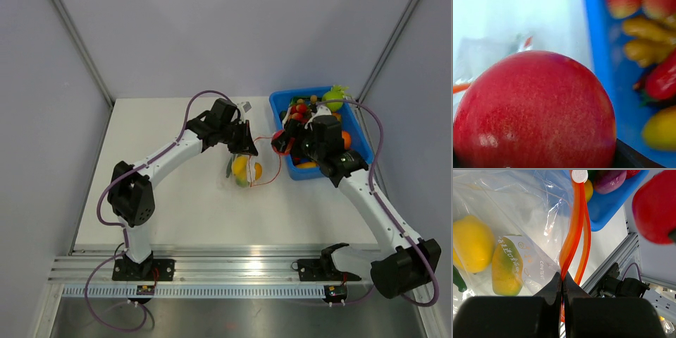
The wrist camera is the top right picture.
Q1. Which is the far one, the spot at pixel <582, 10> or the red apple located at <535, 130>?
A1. It's the spot at pixel <582, 10>.

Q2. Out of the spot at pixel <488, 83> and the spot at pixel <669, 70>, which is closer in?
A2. The spot at pixel <488, 83>, I think.

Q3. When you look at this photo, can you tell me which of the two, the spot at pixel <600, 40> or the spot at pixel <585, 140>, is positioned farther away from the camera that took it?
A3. That would be the spot at pixel <600, 40>.

